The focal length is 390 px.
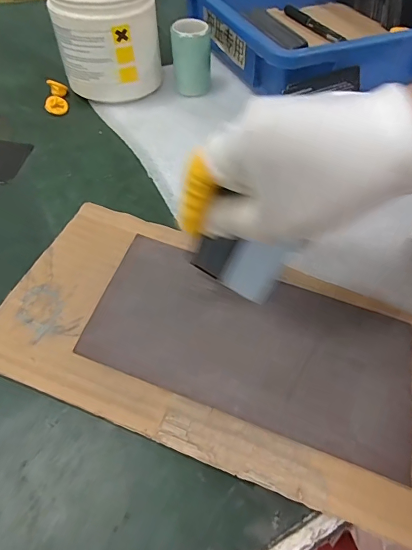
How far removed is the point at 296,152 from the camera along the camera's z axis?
0.167 m

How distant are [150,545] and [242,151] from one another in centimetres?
18.8

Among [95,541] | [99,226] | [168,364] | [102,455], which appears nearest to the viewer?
[95,541]

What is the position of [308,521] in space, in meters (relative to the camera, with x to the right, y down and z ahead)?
(0.052, 0.124, 0.203)

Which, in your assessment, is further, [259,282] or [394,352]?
[259,282]

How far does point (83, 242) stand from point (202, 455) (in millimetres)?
168

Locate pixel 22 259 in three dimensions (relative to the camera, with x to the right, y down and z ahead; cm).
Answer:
(-13.0, -1.2, 28.8)

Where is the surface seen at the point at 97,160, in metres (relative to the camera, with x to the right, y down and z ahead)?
(-0.097, -0.103, 0.356)

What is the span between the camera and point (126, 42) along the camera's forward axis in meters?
0.352

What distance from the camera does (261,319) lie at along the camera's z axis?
25.6cm

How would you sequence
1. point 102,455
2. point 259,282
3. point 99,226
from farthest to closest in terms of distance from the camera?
1. point 99,226
2. point 259,282
3. point 102,455

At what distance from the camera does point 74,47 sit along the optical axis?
35.6 cm

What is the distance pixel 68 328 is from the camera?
255 mm

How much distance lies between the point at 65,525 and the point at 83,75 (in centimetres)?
36.1

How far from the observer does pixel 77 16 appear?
0.333 meters

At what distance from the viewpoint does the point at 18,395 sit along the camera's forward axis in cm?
23.6

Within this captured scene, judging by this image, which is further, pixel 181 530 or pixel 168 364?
pixel 168 364

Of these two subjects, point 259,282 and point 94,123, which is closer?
point 259,282

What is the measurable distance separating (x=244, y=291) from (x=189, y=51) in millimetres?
259

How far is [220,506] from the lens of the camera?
0.669 ft

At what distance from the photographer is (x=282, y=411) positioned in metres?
0.222

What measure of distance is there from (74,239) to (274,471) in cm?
20.3

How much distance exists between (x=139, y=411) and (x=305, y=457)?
92mm
